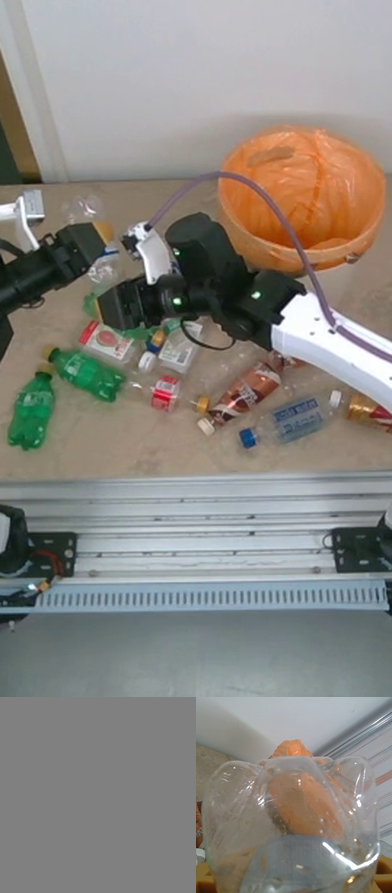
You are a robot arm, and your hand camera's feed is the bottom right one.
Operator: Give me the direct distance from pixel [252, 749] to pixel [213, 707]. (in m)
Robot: 0.248 m.
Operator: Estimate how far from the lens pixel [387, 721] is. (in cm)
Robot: 75.9 cm.
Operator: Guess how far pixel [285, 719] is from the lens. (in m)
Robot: 0.645 m.
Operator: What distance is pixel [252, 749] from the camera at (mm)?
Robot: 721 mm.
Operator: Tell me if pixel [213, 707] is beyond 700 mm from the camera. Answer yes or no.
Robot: No.
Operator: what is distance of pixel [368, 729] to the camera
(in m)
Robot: 0.799 m.
